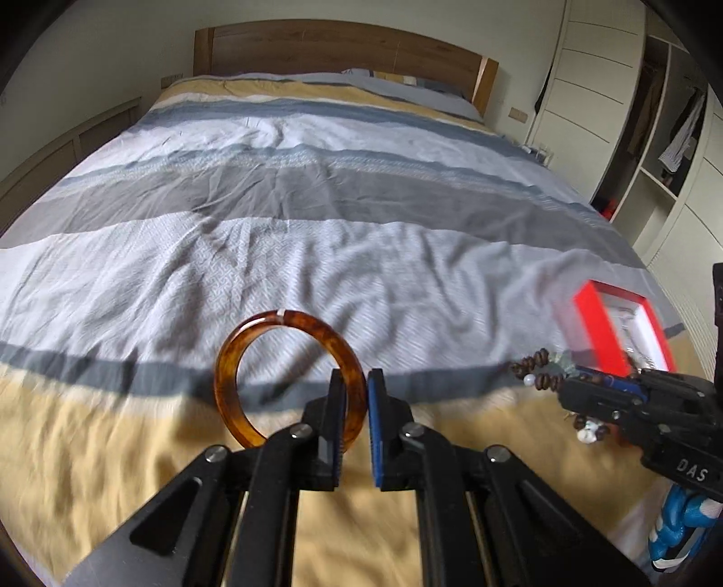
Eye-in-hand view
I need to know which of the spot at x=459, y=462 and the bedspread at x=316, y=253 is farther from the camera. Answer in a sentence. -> Of the two, the spot at x=459, y=462 and the bedspread at x=316, y=253, the farther is the bedspread at x=316, y=253.
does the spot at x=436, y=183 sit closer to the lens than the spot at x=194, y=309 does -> no
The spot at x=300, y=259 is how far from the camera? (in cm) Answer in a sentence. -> Relative to the camera, the spot at x=300, y=259 sits at a depth of 24.1 centimetres.
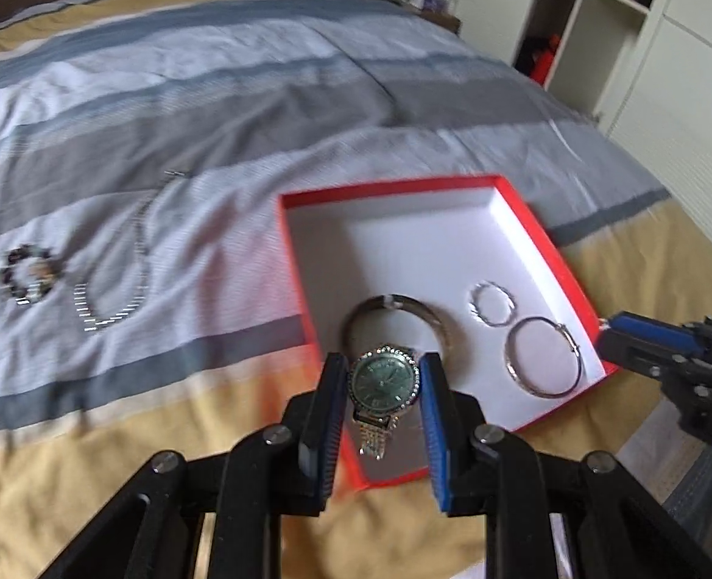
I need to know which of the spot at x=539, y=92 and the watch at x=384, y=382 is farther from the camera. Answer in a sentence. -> Of the two, the spot at x=539, y=92 and the watch at x=384, y=382, the farther is the spot at x=539, y=92.
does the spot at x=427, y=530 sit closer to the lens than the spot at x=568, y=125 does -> yes
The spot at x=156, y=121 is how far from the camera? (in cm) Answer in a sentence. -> Relative to the camera, the spot at x=156, y=121 sits at a depth of 37.5 centimetres.
